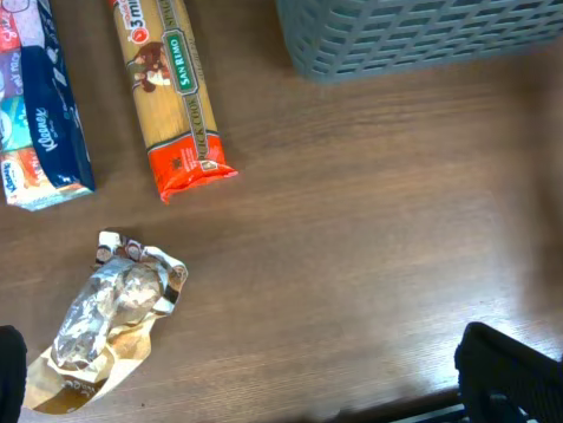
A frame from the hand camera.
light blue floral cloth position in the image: not in frame
the spot at pixel (x=393, y=161) z distance from camera (centimeters): 47.1
can see the crumpled foil packet: yes
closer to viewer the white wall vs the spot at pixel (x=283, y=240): no white wall visible
